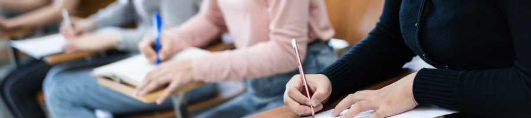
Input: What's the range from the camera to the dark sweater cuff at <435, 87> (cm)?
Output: 73.4
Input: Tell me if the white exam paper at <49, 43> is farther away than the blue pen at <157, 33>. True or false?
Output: true
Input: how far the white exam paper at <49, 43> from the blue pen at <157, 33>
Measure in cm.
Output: 69.3
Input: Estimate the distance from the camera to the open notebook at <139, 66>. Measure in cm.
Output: 116.0
